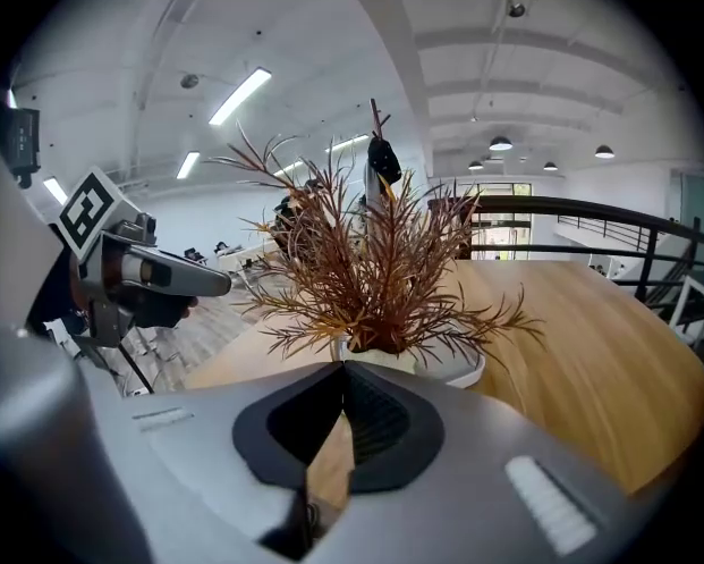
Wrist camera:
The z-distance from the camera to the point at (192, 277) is 11.5 cm.
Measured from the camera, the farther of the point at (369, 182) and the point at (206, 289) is the point at (369, 182).
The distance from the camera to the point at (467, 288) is 47.4 cm.
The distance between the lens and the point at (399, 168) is 87.3 cm.
